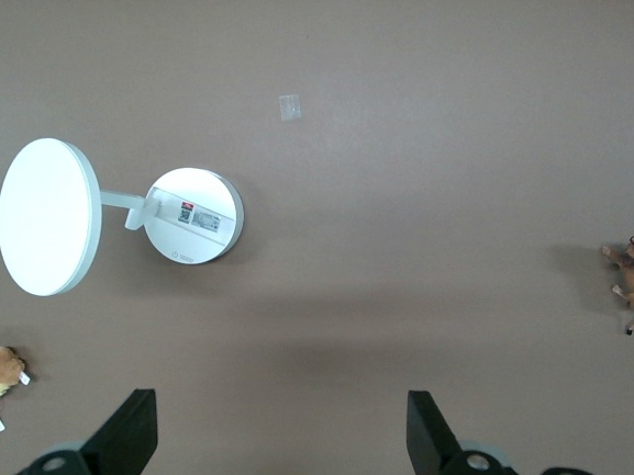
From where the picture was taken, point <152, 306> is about 56.5 cm away.
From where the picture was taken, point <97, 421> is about 58.7 cm away.
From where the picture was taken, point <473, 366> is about 53.9 cm away.
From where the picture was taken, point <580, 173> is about 50.8 cm away.
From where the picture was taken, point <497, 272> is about 52.6 cm away.
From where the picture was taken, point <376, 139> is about 52.3 cm away.
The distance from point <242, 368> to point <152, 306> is 14.6 cm.
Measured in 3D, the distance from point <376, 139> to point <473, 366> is 31.0 cm.
